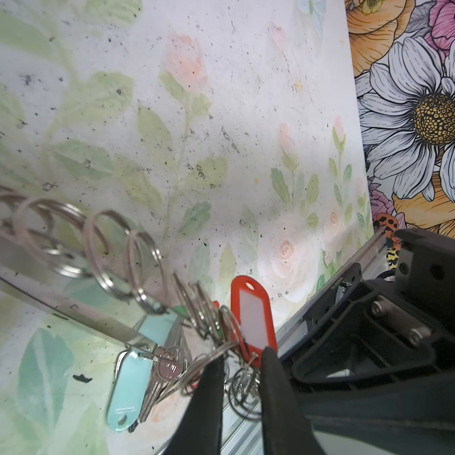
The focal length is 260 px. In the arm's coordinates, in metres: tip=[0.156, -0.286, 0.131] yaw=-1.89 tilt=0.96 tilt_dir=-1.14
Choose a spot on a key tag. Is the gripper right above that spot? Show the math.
Key tag: pixel (249, 297)
Going straight down, the gripper lands at: (114, 315)
Offset right in the image ≈ 0.022 m
Offset up in the image ≈ 0.019 m
Image right, in the arm's axes = (cos(yaw), sin(yaw)) = (cos(-1.89), sin(-1.89)) = (-0.314, -0.949)
Image up, in the arm's axes = (-sin(yaw), cos(yaw)) = (0.949, -0.314)
Move = offset right × image right + offset up × image up = 0.022 × (-0.314, -0.949) + 0.019 × (0.949, -0.314) = (0.011, -0.027) m
New position = tip + move = (0.156, -0.286) + (0.011, -0.027) = (0.167, -0.313) m
Distance to move = √(0.011² + (-0.027)²) = 0.029 m
Lined up (within 0.02 m)? 0.029 ≥ 0.02, so no
